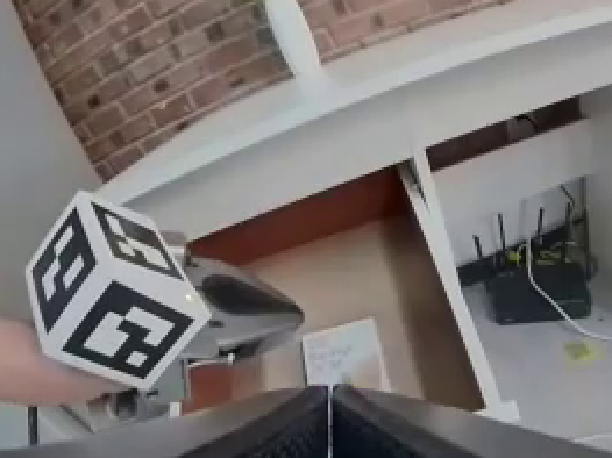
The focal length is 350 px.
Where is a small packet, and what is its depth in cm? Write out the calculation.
Location: (347, 352)
Edges: (303, 370), (382, 352)
Size in the image = sqrt((382 - 303)**2 + (370 - 352)**2) = 81 px
Actual size ~ 9.1 cm
Depth = focal length * actual size / size in the image = 350 * 9.1 / 81 = 39.3 cm
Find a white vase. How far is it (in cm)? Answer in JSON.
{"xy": [289, 26], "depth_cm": 64.9}
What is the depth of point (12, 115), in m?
0.559
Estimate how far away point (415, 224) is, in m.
0.444
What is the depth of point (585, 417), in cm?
59.9
